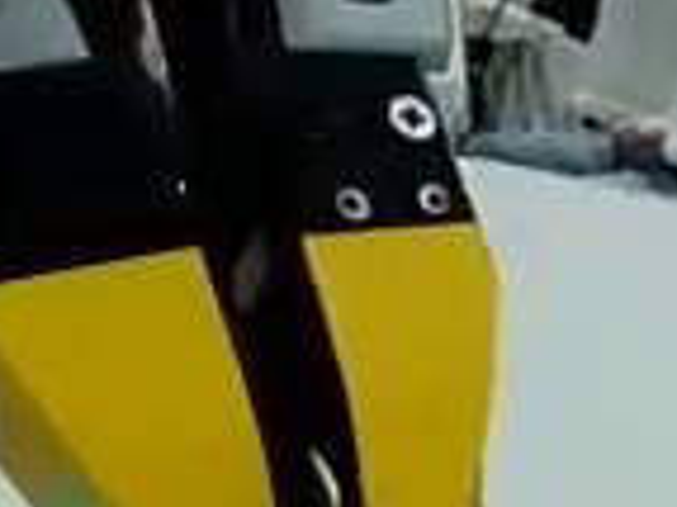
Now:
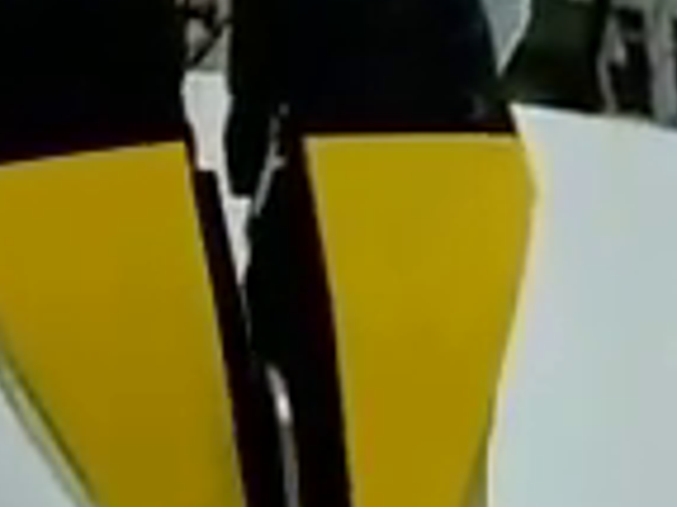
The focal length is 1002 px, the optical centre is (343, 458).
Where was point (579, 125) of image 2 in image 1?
hidden
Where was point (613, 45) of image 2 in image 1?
hidden
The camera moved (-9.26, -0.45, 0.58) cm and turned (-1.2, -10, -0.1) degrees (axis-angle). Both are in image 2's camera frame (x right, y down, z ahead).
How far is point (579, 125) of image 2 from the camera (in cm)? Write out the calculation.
Same point in image 1: hidden, so can't triangulate
Depth by eye ≈ 69.3 cm
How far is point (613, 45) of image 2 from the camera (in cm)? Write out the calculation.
Same point in image 1: hidden, so can't triangulate
Depth by eye ≈ 212.0 cm
